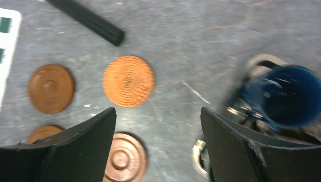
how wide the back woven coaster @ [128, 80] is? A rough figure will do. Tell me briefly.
Width-wise, the back woven coaster @ [128, 80] comes in at 0.11 m.
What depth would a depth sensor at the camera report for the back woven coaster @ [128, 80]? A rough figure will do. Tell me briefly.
From the lens, the back woven coaster @ [128, 80] is about 0.34 m away.
